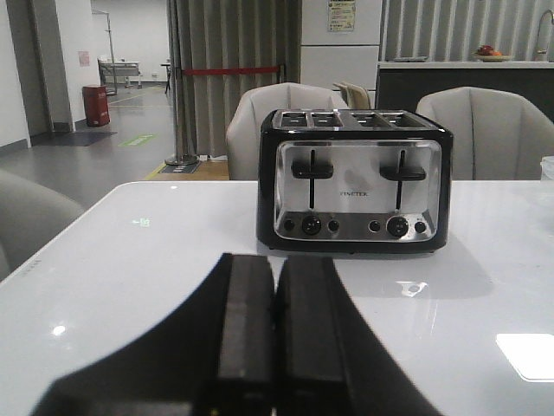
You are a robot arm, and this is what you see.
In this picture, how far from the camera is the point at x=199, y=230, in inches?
26.8 in

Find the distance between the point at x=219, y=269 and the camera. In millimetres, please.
105 mm

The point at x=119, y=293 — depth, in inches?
19.7 in

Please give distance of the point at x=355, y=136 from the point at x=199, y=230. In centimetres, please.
29.4 cm

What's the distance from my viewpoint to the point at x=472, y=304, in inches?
19.0 in

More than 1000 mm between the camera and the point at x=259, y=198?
no

